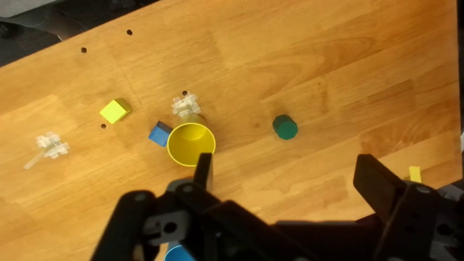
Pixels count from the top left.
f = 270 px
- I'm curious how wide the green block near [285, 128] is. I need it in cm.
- 5.2 cm
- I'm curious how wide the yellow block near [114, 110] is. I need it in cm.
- 4.3 cm
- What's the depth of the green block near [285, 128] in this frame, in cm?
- 48.6 cm
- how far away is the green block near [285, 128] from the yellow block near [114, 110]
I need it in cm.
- 30.0 cm
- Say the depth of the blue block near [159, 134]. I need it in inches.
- 18.7 in
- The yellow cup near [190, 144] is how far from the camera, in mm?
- 498 mm
